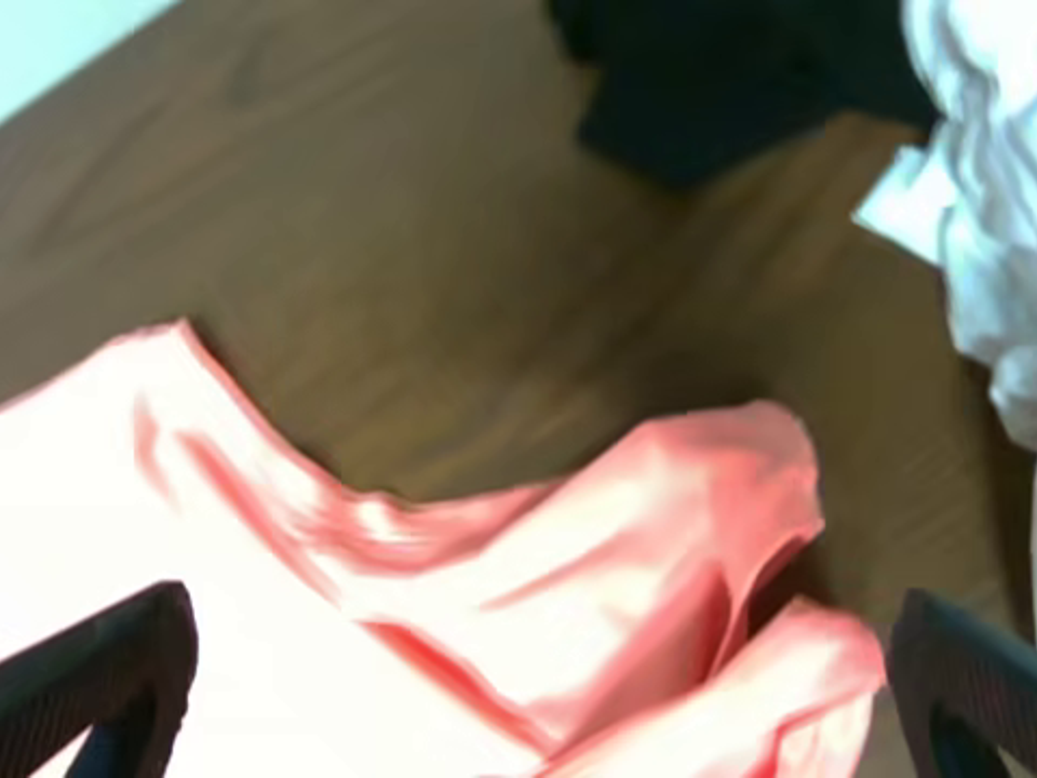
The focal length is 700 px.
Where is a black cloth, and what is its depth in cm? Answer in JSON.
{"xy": [729, 72], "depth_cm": 28.2}
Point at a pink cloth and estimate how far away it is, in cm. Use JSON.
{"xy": [497, 634], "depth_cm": 26.1}
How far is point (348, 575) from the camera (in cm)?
27.6
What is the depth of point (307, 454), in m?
0.309
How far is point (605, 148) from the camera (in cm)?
30.9
